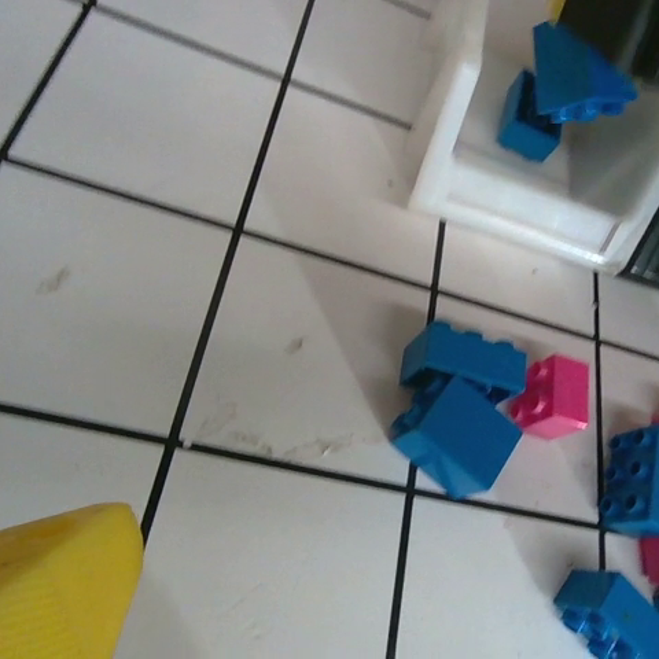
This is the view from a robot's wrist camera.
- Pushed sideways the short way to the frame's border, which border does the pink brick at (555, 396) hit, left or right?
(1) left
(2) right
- 2
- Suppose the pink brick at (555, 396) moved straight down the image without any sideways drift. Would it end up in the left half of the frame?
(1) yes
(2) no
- 2
